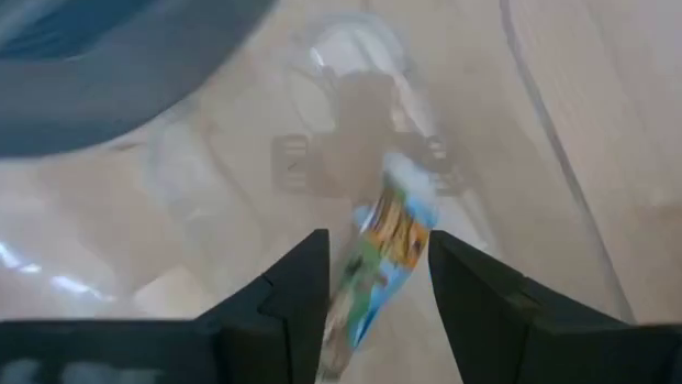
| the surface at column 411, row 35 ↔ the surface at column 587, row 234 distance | 14 cm |
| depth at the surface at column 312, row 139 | 19 cm |
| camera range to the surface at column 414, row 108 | 18 cm |
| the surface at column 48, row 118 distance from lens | 19 cm |
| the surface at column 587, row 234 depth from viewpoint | 19 cm |
